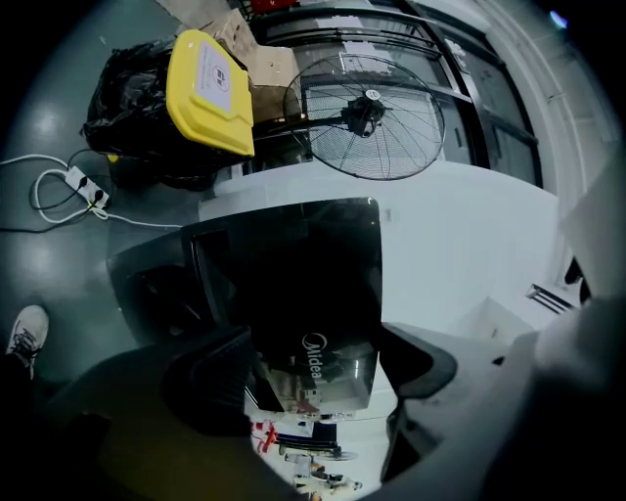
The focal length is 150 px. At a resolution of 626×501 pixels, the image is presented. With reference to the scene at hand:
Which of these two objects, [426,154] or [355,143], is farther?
[355,143]

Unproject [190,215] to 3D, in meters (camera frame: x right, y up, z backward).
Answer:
(-0.741, 0.205, -0.716)

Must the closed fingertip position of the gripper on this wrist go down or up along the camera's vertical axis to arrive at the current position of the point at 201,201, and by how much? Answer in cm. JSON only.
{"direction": "up", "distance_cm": 37.2}

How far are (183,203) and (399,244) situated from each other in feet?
4.454

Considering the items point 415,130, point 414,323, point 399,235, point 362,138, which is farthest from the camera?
point 414,323

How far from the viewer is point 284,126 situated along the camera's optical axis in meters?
0.599

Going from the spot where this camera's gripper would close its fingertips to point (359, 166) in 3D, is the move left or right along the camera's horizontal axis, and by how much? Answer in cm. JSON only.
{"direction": "right", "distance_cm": 26.2}

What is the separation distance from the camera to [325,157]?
0.971m

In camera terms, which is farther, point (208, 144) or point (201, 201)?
point (201, 201)

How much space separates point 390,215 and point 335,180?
41.2 centimetres

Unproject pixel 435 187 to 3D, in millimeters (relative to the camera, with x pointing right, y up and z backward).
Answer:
(816, 424, -787)

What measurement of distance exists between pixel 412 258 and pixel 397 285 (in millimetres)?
214

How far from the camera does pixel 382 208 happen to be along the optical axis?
2.847ft

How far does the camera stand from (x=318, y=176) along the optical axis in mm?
854

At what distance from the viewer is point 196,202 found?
75.4 centimetres

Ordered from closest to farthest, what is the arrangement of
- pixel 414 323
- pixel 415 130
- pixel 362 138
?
pixel 415 130, pixel 362 138, pixel 414 323

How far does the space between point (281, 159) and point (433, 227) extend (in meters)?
1.459

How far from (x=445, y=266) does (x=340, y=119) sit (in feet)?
3.901

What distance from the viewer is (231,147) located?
0.386 meters

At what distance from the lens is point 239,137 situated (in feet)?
1.276

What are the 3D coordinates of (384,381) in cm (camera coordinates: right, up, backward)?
(78.1, -146.1, -122.8)

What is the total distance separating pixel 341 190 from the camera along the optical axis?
86.3 cm

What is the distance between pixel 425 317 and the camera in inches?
39.23

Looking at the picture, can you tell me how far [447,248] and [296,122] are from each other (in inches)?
49.51

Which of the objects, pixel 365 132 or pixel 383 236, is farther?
pixel 383 236

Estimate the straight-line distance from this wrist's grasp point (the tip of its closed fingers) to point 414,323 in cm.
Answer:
134.4

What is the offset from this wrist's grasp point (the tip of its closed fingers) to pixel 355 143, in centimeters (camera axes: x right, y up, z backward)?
(24.7, 72.0, -67.5)
